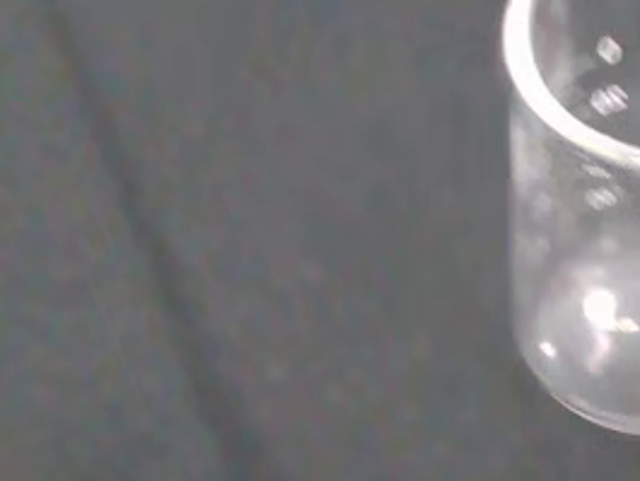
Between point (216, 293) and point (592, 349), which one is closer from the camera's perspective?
point (592, 349)

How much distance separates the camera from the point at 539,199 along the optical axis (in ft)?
0.739

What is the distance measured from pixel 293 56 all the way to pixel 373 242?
0.055 m

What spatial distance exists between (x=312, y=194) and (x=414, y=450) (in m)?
0.064

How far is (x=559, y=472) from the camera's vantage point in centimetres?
25.7

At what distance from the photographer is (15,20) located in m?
0.342

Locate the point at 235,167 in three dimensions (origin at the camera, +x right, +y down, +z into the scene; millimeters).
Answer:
(-17, -15, 309)

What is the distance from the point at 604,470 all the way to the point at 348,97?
0.339 ft

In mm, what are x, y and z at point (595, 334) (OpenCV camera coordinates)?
(46, 16, 243)

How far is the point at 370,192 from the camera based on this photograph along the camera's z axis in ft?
0.988

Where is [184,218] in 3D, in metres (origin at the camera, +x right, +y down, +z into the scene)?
(-0.027, -0.004, 0.301)

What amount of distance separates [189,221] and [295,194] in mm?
22

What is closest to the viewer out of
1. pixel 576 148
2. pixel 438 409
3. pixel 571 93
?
pixel 576 148

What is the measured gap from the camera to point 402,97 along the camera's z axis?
1.037 ft

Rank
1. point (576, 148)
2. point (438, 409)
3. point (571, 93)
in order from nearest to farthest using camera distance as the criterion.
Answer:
point (576, 148) < point (571, 93) < point (438, 409)

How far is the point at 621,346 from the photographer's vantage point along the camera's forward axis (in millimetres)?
242

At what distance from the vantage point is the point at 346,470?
0.859 ft

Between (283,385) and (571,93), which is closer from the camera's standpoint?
(571,93)

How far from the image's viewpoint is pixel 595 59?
237mm

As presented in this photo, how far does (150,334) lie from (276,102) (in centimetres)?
6.3

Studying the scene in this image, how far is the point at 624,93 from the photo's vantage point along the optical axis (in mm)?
244

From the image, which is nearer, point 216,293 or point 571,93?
point 571,93

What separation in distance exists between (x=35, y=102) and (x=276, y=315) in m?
0.080
